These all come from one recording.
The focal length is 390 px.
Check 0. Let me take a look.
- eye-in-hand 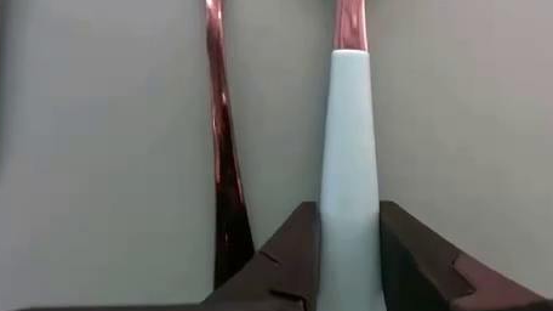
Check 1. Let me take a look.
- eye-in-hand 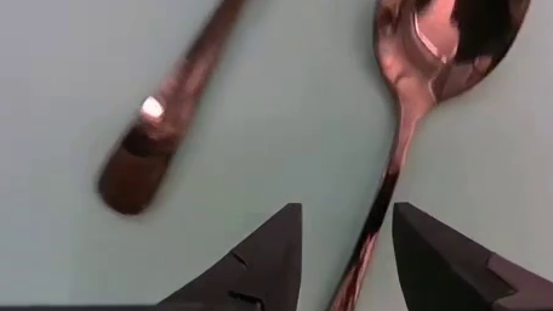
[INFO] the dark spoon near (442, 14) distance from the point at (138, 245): 11.0 cm
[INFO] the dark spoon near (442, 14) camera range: 10.1 cm
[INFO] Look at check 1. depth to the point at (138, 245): 12.5 cm
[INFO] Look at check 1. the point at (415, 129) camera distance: 11.4 cm
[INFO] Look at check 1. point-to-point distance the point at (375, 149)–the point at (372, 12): 4.0 cm
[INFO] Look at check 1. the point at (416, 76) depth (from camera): 10.6 cm
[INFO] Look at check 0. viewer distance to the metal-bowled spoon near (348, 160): 9.7 cm
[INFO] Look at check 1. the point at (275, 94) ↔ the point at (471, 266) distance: 7.2 cm
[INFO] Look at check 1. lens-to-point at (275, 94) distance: 11.8 cm
